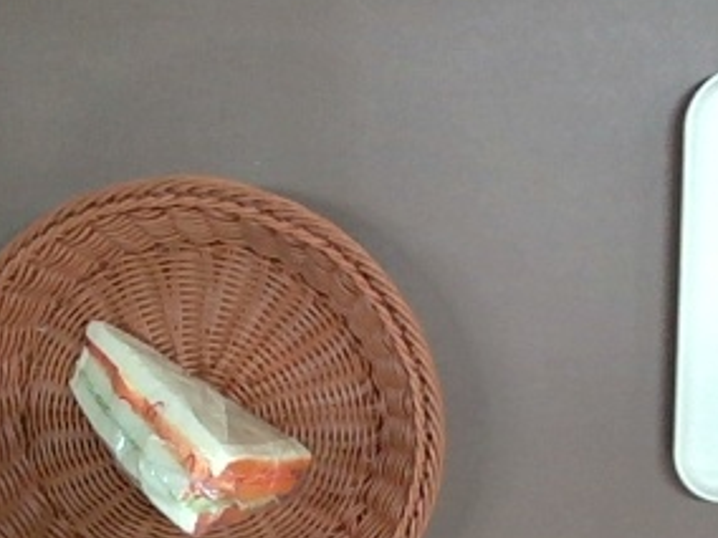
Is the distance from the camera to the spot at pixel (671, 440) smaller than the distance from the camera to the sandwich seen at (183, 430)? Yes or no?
No
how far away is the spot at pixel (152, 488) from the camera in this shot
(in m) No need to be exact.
0.50 meters
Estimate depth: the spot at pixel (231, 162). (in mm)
603 millimeters
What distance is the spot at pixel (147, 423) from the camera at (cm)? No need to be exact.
52 centimeters
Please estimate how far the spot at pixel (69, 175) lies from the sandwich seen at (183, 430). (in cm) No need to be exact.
19 centimeters
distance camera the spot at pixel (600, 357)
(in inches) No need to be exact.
24 inches
